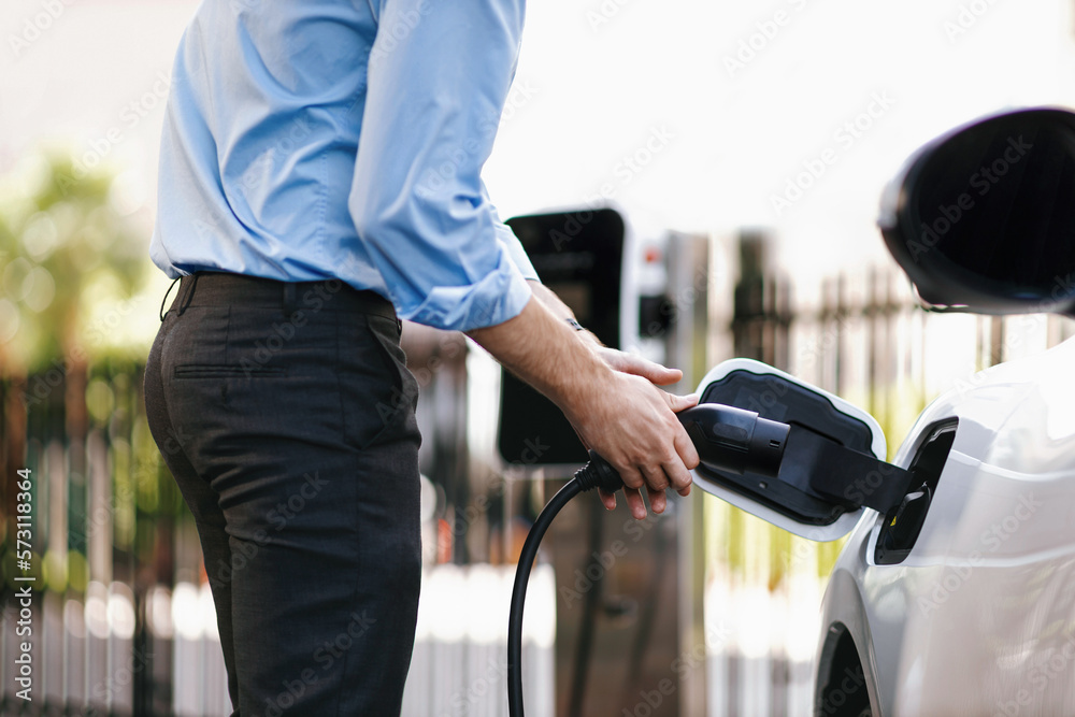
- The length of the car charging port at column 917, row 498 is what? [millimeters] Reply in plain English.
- Tip to tip, the car charging port at column 917, row 498 measures about 187 mm.
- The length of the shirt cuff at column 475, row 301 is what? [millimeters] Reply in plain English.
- Tip to tip, the shirt cuff at column 475, row 301 measures about 140 mm.
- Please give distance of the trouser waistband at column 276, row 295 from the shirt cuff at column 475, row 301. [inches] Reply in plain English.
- The estimated distance from the shirt cuff at column 475, row 301 to the trouser waistband at column 276, row 295 is 9.1 in.
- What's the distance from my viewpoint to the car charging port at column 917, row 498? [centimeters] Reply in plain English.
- From the viewpoint of this photo, the car charging port at column 917, row 498 is 173.6 cm away.
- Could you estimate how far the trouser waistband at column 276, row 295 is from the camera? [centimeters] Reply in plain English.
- The distance between the lens and the trouser waistband at column 276, row 295 is 165.4 cm.
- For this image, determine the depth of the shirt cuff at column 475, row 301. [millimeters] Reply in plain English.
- The shirt cuff at column 475, row 301 has a depth from the camera of 1592 mm.
